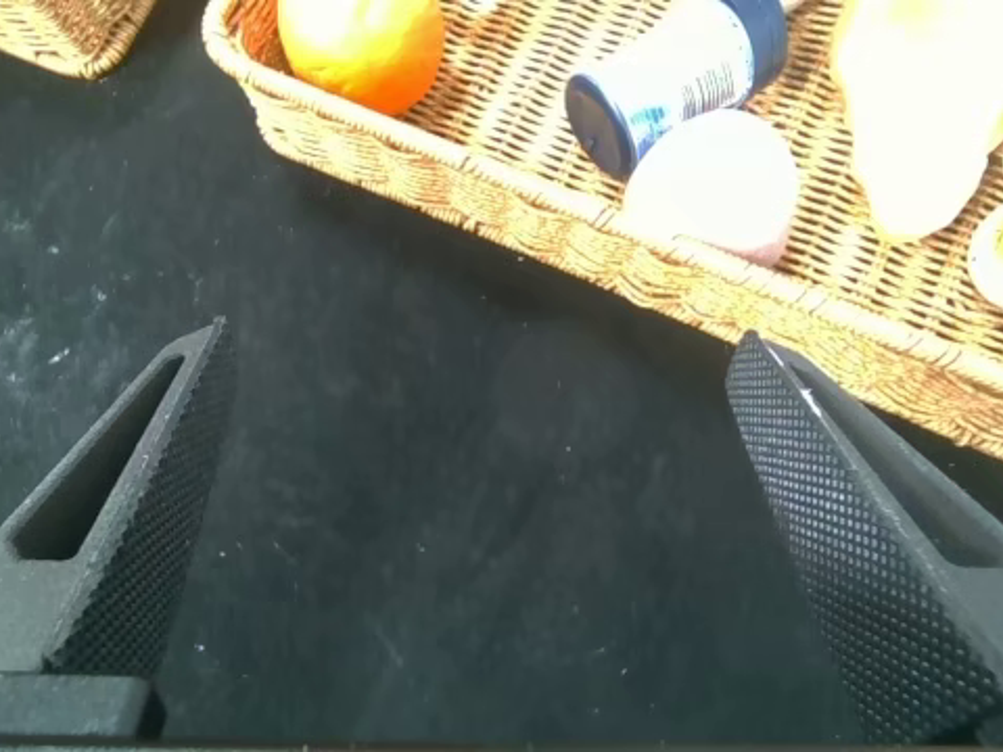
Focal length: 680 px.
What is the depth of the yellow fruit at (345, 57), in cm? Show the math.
Real size ≈ 6.4 cm
Endpoints: (289, 57), (439, 57)
Apparent size = 439 − 289 = 150 px
Distance = focal length × real size ÷ apparent size = 680 × 6.4 ÷ 150 = 29.0 cm
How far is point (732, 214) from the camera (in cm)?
24.8
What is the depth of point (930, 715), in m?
0.074
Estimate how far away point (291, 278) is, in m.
0.328
